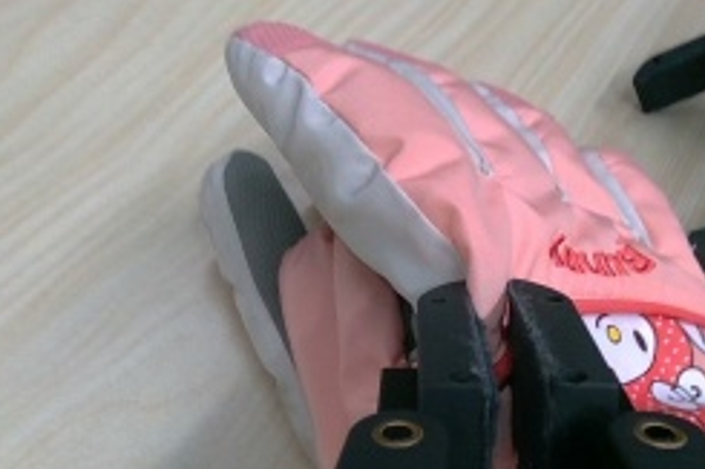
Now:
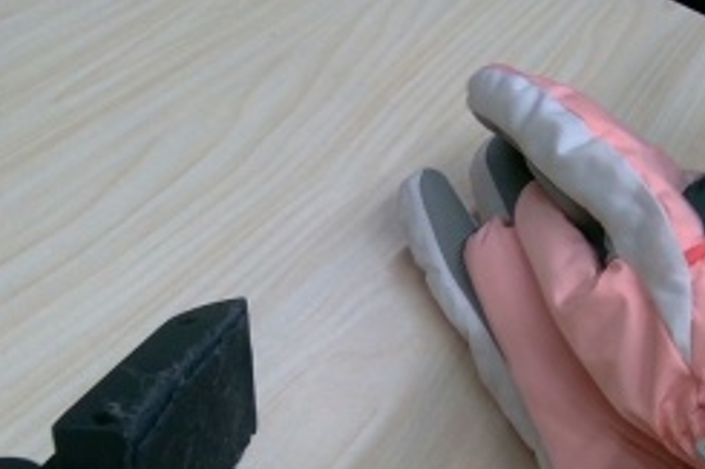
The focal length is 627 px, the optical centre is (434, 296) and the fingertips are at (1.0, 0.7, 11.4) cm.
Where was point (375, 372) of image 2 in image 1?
[158, 428]
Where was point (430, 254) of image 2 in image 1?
[236, 269]
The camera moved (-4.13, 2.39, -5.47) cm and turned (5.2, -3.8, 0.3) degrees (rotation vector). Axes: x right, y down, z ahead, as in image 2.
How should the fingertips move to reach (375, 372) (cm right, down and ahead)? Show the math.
In image 1: (158, 428)
Lens distortion: small
With the camera's turn undone = (158, 428) rotated by (-5.2, 3.8, -0.3) degrees = (201, 486)
Shift in x = 201 − 375 = -174 px
Pixels from centre = 201 − 434 = -233 px
Depth = (focal length × move right − pixels from centre × move ahead) ÷ shift = (627 × (-4.13) − (-233) × (-5.47)) ÷ (-174) = (-2589.51 − 1274.51) ÷ (-174) = -3864.02 ÷ (-174) = 22.2 cm
Right of the camera = (x − centre x) × depth ÷ focal length = (375 − 434) × 22.2 ÷ 627 = -2.1 cm
Down from the camera = (y − centre y) × depth ÷ focal length = (372 − 296) × 22.2 ÷ 627 = 2.7 cm
From the fingertips = (right, down, depth) − fingertips = (-2.1, 2.7, 22.2) − (1.0, 0.7, 11.4) = (-3.1, 2.0, 10.8) cm
Between the fingers? no
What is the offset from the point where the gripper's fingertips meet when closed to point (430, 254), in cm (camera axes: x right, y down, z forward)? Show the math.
In image 1: (236, 269)
Lens distortion: small
With the camera's turn undone = (236, 269) rotated by (-5.2, 3.8, -0.3) degrees = (281, 327)
Shift in x = 281 − 430 = -149 px
Pixels from centre = 281 − 434 = -153 px
Depth = (focal length × move right − pixels from centre × move ahead) ÷ shift = (627 × (-4.13) − (-153) × (-5.47)) ÷ (-149) = (-2589.51 − 836.91) ÷ (-149) = -3426.42 ÷ (-149) = 23.0 cm
Right of the camera = (x − centre x) × depth ÷ focal length = (430 − 434) × 23.0 ÷ 627 = -0.1 cm
Down from the camera = (y − centre y) × depth ÷ focal length = (254 − 296) × 23.0 ÷ 627 = -1.5 cm
From the fingertips = (right, down, depth) − fingertips = (-0.1, -1.5, 23.0) − (1.0, 0.7, 11.4) = (-1.1, -2.2, 11.6) cm
Between the fingers? no
